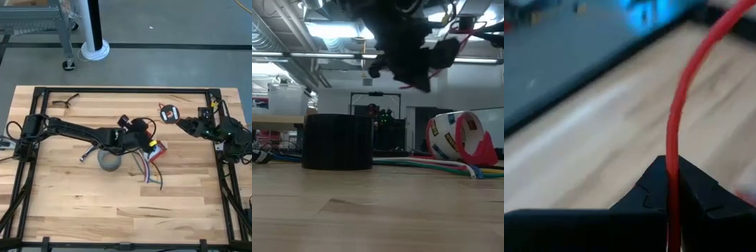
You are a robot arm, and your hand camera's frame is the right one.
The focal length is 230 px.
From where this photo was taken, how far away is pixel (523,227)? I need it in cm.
3.6 cm
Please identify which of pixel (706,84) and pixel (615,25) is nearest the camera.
Pixel (706,84)
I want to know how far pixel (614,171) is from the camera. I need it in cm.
28.2 cm
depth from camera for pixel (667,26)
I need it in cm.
46.3 cm
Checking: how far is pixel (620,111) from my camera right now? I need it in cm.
34.6 cm
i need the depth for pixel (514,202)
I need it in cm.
27.8 cm
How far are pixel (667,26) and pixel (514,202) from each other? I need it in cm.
41.2 cm
